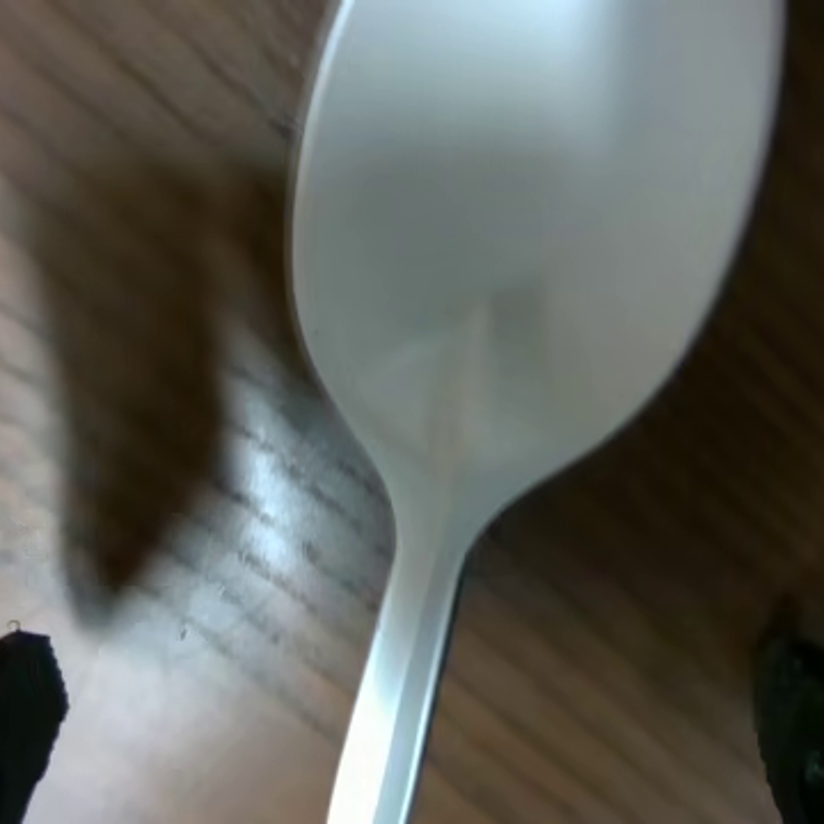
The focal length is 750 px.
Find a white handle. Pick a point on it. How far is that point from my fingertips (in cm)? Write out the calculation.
Where the fingertips would meet: at (390, 676), depth ≈ 9.5 cm
White handle: at (378, 756), depth ≈ 10.9 cm
Forward = object depth − fingertip depth = 10.9 − 9.5 = 1.4 cm
Right of the fingertips ≈ -0.2 cm
Down from the fingertips ≈ 1.7 cm
Straight-line distance = √(forward² + right² + down²) = √(1.4² + (-0.2)² + 1.7²) = 2.2 cm
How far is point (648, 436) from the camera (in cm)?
8.4
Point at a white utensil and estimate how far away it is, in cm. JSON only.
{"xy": [536, 138], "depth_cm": 6.6}
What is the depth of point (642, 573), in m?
0.092
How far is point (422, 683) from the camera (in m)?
0.102
